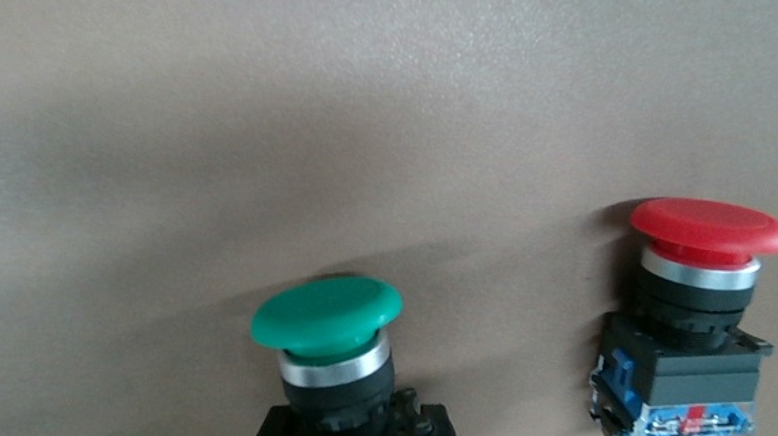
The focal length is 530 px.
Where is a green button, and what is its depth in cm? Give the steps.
Position in the image: (327, 319)
Endpoints: (252, 320), (391, 320)
Apparent size = 391 - 252 = 139 px
Actual size: about 3.4 cm
Depth = focal length * actual size / apparent size = 530 * 3.4 / 139 = 13.0 cm
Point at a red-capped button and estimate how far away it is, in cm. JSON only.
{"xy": [698, 232], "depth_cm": 13.3}
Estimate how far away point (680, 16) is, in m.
0.14
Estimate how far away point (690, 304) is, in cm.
13.7
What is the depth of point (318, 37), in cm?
13.1
